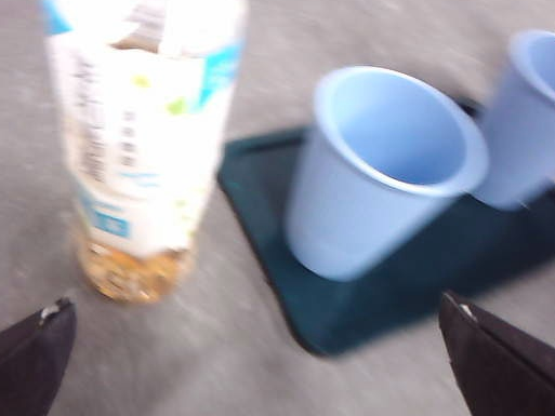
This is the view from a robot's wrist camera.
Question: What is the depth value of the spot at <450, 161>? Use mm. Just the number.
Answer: 259

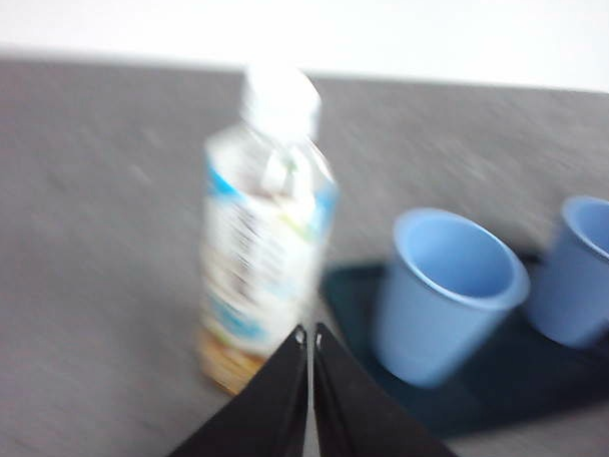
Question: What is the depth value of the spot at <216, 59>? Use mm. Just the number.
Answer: 670

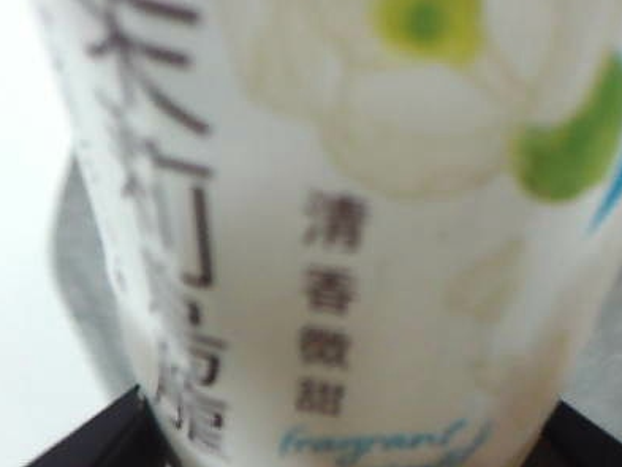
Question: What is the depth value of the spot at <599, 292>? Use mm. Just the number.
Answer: 103

